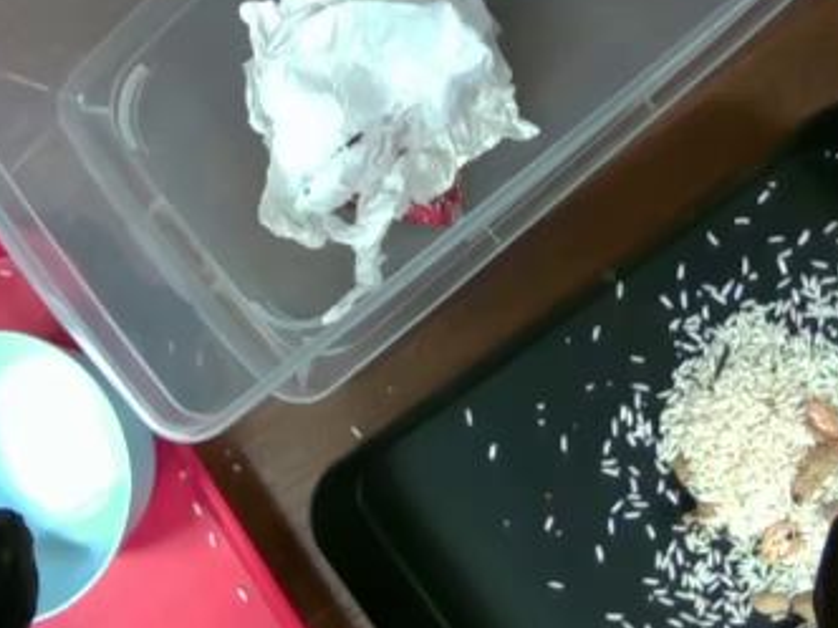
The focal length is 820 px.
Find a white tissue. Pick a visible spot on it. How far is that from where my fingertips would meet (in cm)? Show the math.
Where the fingertips would meet: at (422, 552), depth ≈ 9.5 cm
White tissue: at (377, 69), depth ≈ 31.2 cm
Ahead = object depth − fingertip depth = 31.2 − 9.5 = 21.7 cm
Right of the fingertips ≈ -1.8 cm
Down from the fingertips ≈ -10.4 cm
Distance = √(ahead² + right² + down²) = √(21.7² + (-1.8)² + (-10.4)²) = 24.1 cm
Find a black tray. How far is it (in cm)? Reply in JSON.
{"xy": [440, 548], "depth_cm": 35.0}
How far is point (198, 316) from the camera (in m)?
0.341
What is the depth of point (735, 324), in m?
0.333
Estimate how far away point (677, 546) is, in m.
0.333
